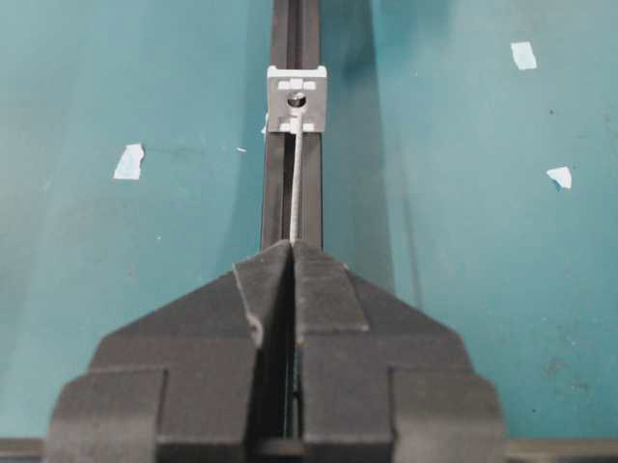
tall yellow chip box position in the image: tall yellow chip box not visible
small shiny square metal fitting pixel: [296, 99]
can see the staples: no
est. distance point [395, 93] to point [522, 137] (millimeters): 59
